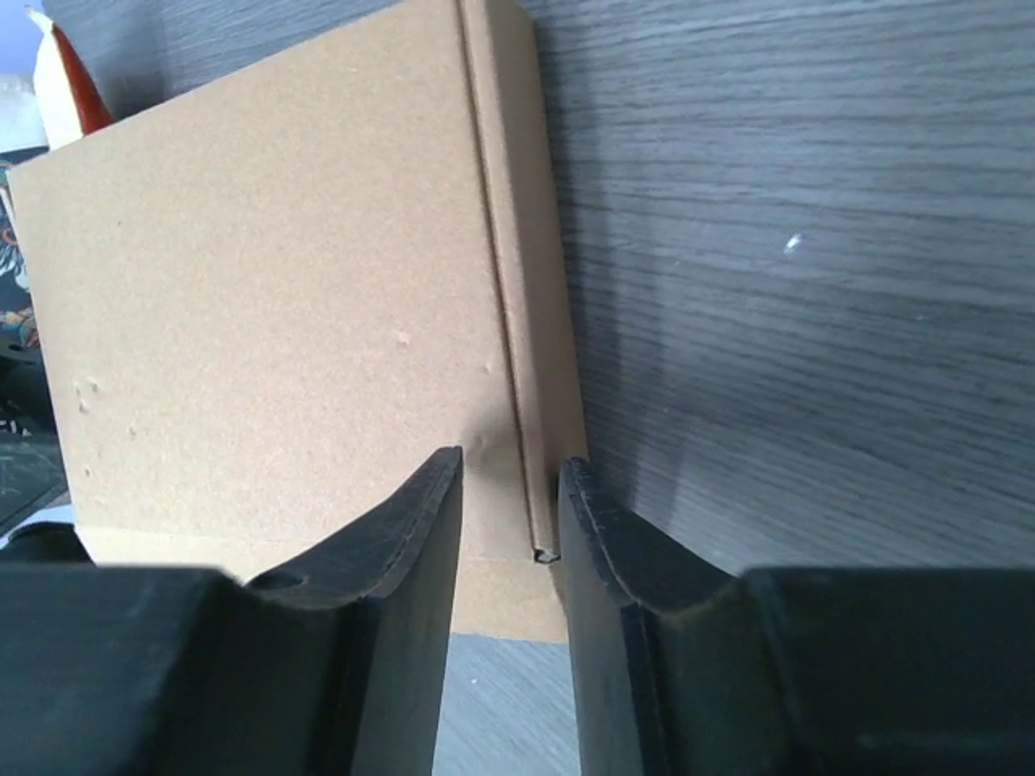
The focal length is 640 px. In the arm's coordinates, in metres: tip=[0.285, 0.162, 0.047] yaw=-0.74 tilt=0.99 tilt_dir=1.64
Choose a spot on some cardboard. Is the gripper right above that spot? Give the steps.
Cardboard: pixel (296, 267)
Where the gripper would land: (508, 463)
Gap right in the picture: about -0.061 m
Gap up in the picture: about 0.043 m
Picture right, in the arm's axes = (cos(yaw), sin(yaw)) = (cos(-0.74), sin(-0.74)) = (0.738, -0.674)
Picture up, in the arm's axes = (-sin(yaw), cos(yaw)) = (0.674, 0.738)
Move = gap right * picture right + gap up * picture up = -0.061 * (0.738, -0.674) + 0.043 * (0.674, 0.738) = (-0.016, 0.073) m
Goal = tip + move = (0.285, 0.162) + (-0.016, 0.073) = (0.269, 0.235) m
Distance to move = sqrt((-0.016)^2 + 0.073^2) = 0.075 m
Lined up (within 0.02 m)? 0.075 >= 0.02, so no
